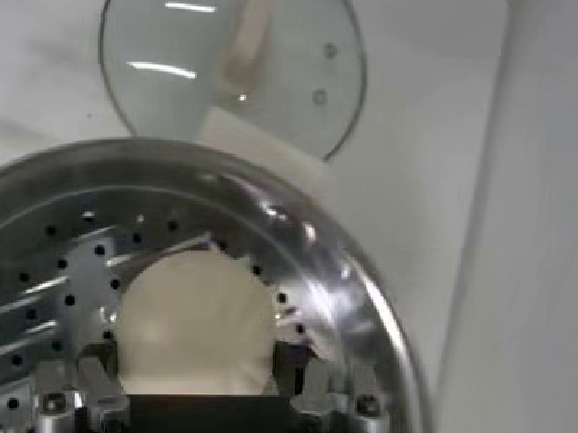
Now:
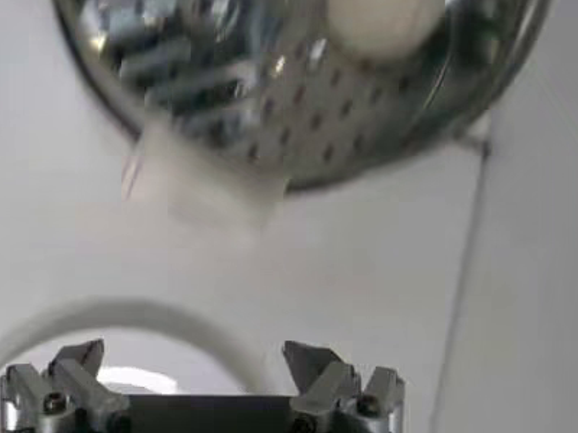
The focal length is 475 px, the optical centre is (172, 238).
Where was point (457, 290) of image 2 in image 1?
out of view
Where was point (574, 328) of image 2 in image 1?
out of view
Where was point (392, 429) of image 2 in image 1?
on the gripper
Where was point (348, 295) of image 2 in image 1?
out of view
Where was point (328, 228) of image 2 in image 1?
out of view
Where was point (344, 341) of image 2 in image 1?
out of view
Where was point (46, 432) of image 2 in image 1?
on the gripper
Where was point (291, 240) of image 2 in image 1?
out of view
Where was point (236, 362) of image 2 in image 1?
out of view
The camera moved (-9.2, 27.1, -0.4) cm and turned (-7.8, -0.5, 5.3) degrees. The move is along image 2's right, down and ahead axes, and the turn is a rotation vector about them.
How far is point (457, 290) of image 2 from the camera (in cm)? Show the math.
Same point in image 1: out of view, so can't triangulate
Depth ~ 47.8 cm
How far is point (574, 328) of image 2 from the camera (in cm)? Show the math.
Same point in image 1: out of view, so can't triangulate
Depth ~ 37.9 cm
